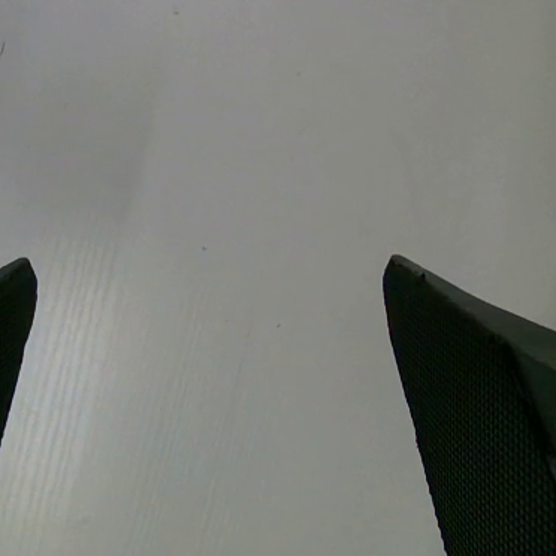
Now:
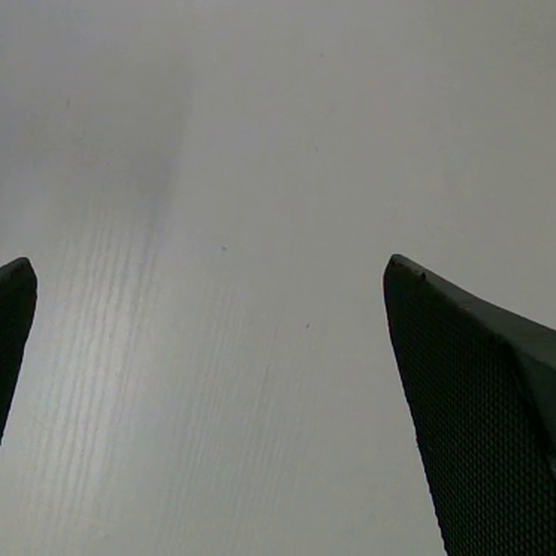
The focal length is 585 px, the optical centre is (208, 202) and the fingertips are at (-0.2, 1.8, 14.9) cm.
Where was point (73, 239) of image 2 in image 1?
[66, 234]
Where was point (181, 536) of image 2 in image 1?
[155, 522]
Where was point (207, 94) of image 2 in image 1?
[191, 104]
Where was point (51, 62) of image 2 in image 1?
[52, 67]
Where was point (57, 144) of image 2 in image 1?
[53, 145]
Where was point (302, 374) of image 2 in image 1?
[273, 371]
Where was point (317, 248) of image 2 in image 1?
[290, 253]
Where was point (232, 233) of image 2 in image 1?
[209, 235]
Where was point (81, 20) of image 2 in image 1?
[81, 30]
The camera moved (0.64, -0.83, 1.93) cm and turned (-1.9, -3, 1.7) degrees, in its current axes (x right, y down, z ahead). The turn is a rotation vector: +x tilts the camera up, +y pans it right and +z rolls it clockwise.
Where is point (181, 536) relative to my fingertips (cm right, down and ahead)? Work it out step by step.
Same point in image 1: (155, 522)
Lens distortion: small
Corrected for the turn = (155, 522) rotated by (1.9, 3, -1.7) degrees = (195, 497)
Disparity in y = 497 - 536 = -39 px
Pixels from centre = 497 - 202 = 295 px
Depth = (focal length * move down - pixels from centre * move ahead) / disparity = (585 * (-0.83) - 295 * 1.93) / (-39) = (-485.55 - 569.35) / (-39) = -1054.9 / (-39) = 27.0 cm
Right of the camera ~ -1.2 cm
Down from the camera ~ 15.6 cm
From the fingertips = (right, down, depth) - fingertips = (-1.2, 15.6, 27.0) - (-0.2, 1.8, 14.9) = (-1.0, 13.8, 12.1) cm
Is that point where the fingertips would close? no
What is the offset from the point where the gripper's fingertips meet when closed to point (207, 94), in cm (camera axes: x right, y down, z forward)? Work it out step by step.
Same point in image 1: (191, 104)
Lens distortion: small, but the shift is too small to rely on once the turn is undone
Depth by eye ~ 26.9 cm
Right of the camera = (x - centre x) * depth / focal length = (207 - 208) * 26.9 / 585 = 0.0 cm
Down from the camera = (y - centre y) * depth / focal length = (94 - 202) * 26.9 / 585 = -5.0 cm
From the fingertips = (right, down, depth) - fingertips = (0.0, -5.0, 26.9) - (-0.2, 1.8, 14.9) = (0.2, -6.8, 12.0) cm
Is that point where the fingertips would close? no
